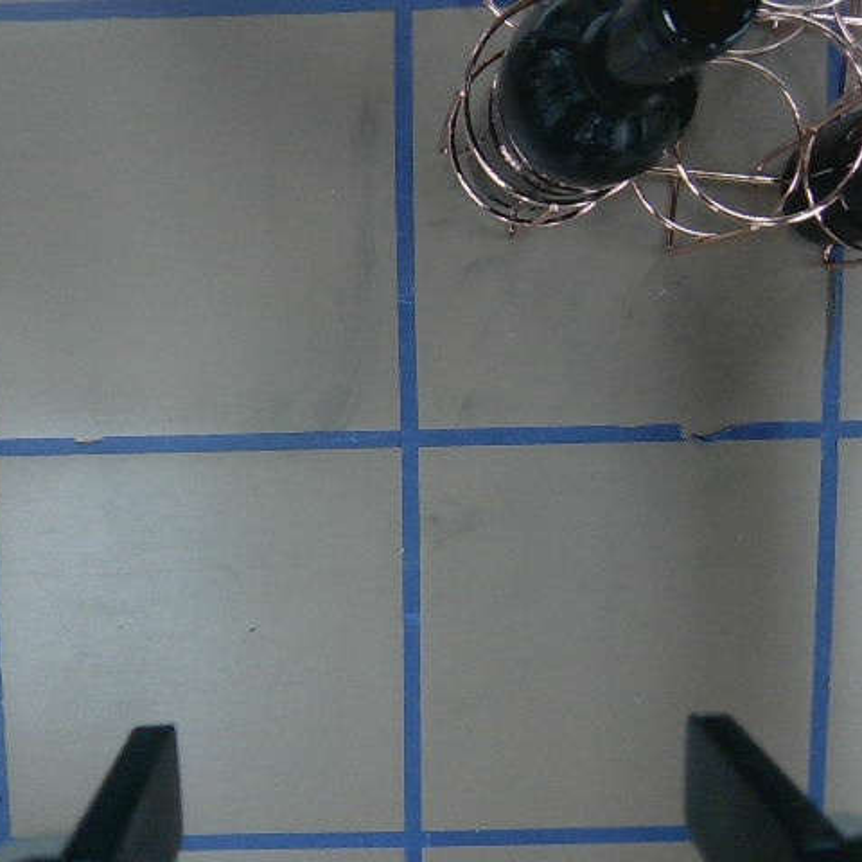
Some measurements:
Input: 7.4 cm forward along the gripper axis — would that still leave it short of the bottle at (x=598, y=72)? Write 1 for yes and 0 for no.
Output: 1
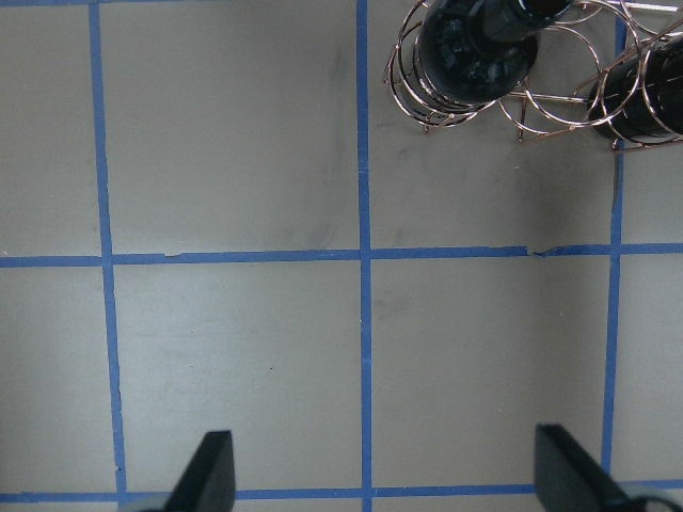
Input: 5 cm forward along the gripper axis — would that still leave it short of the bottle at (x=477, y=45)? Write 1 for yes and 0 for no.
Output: 1
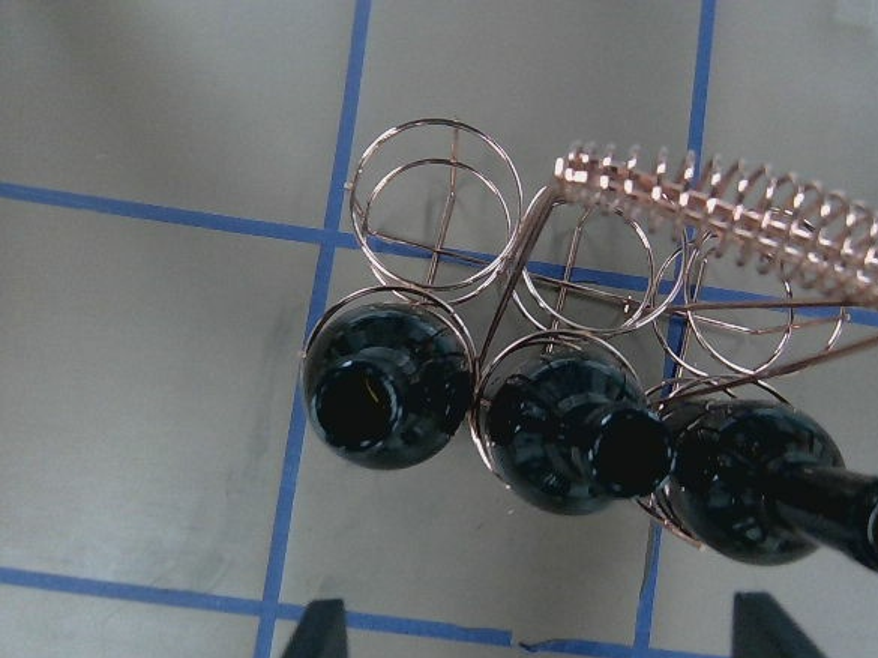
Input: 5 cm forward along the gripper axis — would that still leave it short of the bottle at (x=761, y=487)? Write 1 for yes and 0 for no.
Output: 1
